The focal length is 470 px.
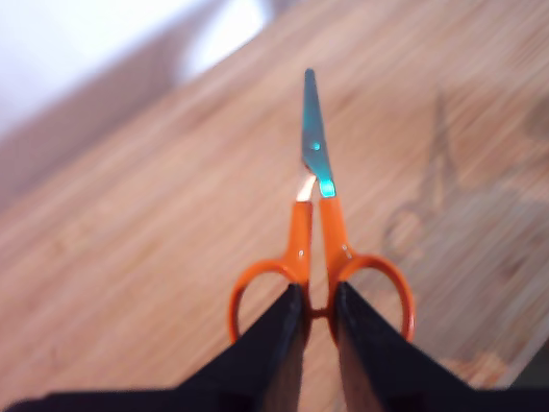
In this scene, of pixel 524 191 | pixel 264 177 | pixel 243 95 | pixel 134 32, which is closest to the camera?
pixel 524 191

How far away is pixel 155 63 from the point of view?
46.8 centimetres

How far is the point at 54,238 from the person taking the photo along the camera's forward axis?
0.992ft

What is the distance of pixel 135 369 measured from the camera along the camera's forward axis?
235 millimetres

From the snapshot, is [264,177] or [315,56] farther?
[315,56]

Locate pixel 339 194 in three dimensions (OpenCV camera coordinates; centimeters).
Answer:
(3.7, -0.7, 26.5)

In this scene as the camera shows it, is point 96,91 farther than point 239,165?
Yes

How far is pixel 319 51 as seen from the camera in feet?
1.114

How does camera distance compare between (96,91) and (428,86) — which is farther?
(96,91)

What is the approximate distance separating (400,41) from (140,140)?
0.195m

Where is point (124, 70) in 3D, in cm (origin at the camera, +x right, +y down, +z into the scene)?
(-14.0, -12.8, 45.4)

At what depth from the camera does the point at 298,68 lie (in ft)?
1.102

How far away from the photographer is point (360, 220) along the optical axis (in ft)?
0.823

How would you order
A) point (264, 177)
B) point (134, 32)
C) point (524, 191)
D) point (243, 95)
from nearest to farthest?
point (524, 191) → point (264, 177) → point (243, 95) → point (134, 32)

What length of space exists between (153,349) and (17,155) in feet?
0.941

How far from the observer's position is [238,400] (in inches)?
2.68

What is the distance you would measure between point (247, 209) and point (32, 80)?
0.850 ft

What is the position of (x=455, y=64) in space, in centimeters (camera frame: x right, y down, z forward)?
(11.7, -9.2, 29.7)

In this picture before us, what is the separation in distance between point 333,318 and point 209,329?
12.7 centimetres

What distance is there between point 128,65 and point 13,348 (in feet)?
0.927

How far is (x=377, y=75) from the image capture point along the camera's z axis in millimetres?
310

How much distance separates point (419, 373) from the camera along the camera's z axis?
8.3cm

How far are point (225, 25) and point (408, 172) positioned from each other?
1.033 ft
